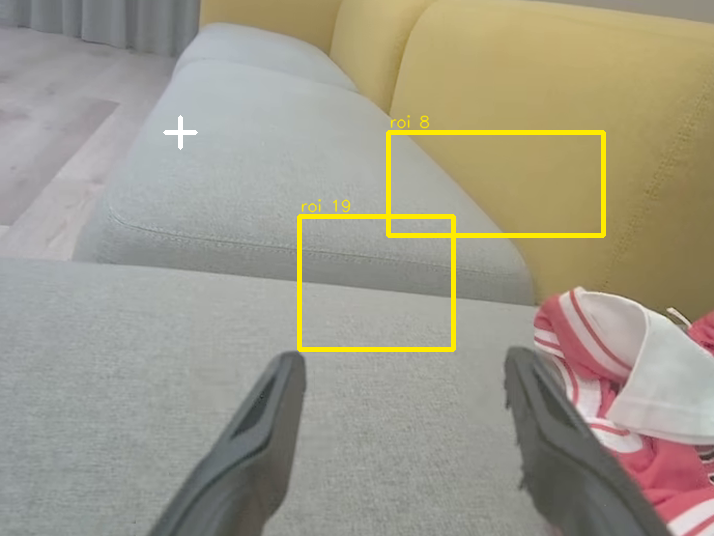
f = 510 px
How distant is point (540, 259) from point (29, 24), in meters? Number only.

3.54

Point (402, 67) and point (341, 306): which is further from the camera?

point (402, 67)

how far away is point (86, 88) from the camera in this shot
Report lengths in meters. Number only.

2.26

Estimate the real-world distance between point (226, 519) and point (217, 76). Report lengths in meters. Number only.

1.27

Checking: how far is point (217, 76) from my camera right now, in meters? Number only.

1.21

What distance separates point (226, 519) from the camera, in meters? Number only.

0.07

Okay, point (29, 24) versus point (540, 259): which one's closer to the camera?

point (540, 259)

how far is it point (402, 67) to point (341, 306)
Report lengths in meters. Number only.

1.28

